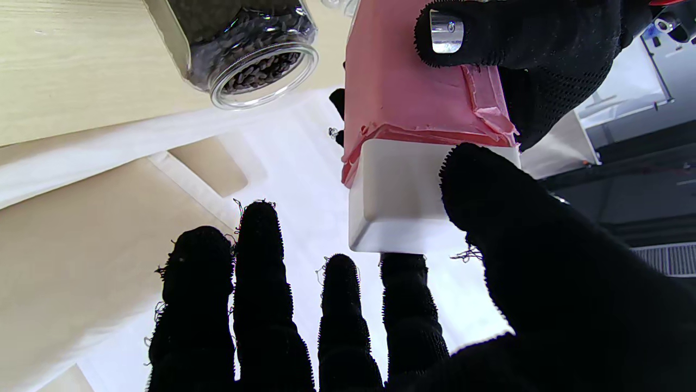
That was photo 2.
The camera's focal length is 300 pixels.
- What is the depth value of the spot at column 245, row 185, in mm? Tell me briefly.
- Roughly 567mm from the viewpoint.
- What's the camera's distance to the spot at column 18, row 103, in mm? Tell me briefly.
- 328mm from the camera.
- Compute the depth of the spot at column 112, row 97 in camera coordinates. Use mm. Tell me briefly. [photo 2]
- Looks like 403mm.
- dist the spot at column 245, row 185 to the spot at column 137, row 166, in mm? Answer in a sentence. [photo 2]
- I get 173mm.
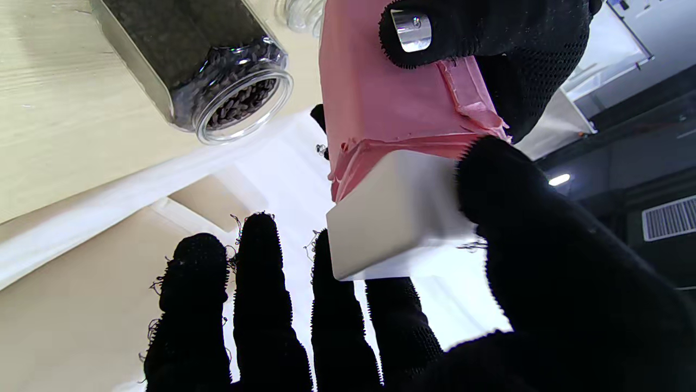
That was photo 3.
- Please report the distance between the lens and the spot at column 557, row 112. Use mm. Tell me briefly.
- Roughly 2668mm from the viewpoint.
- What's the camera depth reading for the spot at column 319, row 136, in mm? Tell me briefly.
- Depth: 798mm.
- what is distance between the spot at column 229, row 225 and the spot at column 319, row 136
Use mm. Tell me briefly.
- Around 362mm.
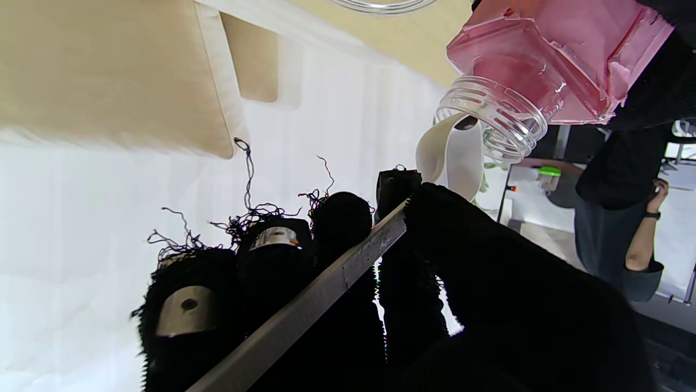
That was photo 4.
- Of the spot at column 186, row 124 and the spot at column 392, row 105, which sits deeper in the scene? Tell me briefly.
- Farther: the spot at column 392, row 105
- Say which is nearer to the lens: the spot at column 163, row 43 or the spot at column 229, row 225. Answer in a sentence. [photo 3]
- I'd say the spot at column 163, row 43.
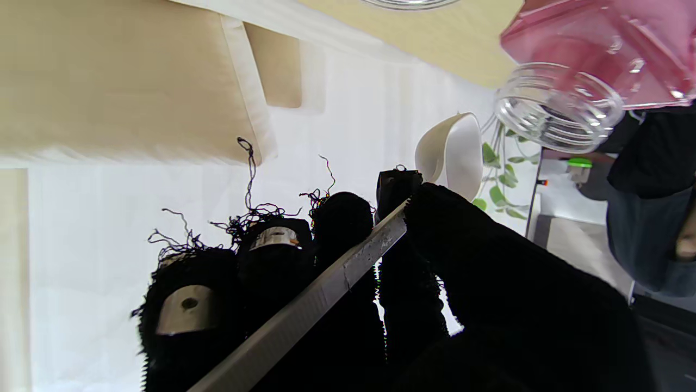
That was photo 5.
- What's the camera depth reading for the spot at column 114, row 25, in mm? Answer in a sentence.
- Its depth is about 348mm.
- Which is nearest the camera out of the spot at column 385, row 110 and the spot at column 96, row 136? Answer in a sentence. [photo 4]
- The spot at column 96, row 136 is closest.
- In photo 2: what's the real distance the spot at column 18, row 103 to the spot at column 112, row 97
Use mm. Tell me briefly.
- Somewhere around 96mm.
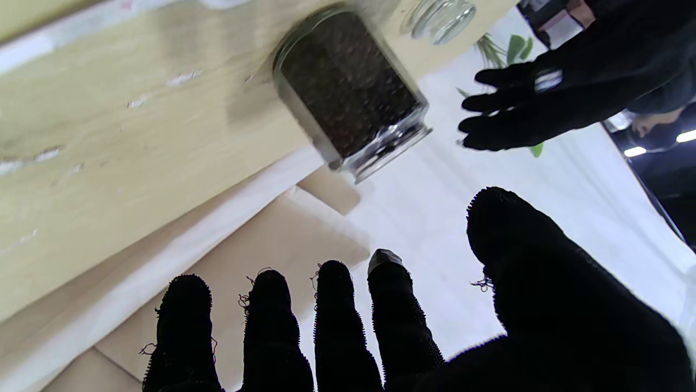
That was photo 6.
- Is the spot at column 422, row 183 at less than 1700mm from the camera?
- Yes
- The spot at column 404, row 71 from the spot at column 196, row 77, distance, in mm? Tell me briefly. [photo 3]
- Estimated: 158mm.
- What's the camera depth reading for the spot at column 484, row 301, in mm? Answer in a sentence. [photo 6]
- The depth is 656mm.
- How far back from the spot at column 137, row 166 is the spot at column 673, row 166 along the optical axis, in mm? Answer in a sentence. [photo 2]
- I'd say 2637mm.
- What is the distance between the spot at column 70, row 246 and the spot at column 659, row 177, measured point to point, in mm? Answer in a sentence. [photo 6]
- I get 4963mm.
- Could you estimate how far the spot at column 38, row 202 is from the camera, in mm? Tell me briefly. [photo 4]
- Estimated at 320mm.
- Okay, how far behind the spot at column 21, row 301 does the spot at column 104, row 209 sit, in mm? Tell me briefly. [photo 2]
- Around 80mm deeper.
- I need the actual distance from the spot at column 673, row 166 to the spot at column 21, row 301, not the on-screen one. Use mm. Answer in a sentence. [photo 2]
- The distance is about 4817mm.
